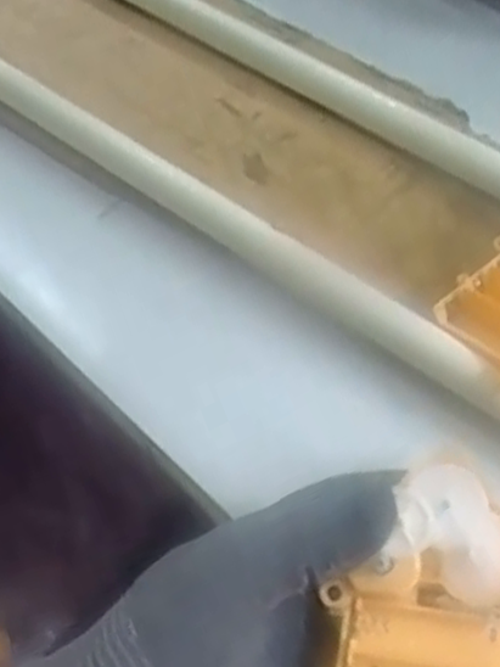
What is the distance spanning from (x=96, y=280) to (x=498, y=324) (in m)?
0.520

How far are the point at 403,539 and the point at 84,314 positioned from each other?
63.7 cm

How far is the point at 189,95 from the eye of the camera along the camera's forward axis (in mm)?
505

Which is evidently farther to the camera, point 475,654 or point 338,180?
point 338,180

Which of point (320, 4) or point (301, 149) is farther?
point (320, 4)

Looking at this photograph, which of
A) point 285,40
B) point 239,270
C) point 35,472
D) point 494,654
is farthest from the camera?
point 35,472

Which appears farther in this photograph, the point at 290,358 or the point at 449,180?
the point at 290,358

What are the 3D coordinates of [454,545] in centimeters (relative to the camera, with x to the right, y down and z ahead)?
(6.5, 6.8, 27.3)

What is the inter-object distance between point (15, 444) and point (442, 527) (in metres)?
0.766

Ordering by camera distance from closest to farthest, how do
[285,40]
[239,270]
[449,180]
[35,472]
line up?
1. [449,180]
2. [285,40]
3. [239,270]
4. [35,472]

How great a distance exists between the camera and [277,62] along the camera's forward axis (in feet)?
1.635

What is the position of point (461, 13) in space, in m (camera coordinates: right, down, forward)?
(0.135, -0.203, 0.562)

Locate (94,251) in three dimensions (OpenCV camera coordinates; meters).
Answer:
(-0.136, -0.071, 0.787)

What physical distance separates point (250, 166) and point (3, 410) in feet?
1.867

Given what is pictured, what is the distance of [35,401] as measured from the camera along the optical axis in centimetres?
94.9

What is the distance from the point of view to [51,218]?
0.759m

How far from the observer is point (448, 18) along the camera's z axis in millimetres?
569

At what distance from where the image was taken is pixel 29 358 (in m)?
0.928

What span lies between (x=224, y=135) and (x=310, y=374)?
45.7 centimetres

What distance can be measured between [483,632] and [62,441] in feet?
2.479

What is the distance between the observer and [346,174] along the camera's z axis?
464mm

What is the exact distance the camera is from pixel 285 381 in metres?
0.914

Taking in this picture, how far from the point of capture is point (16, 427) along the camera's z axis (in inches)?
37.62
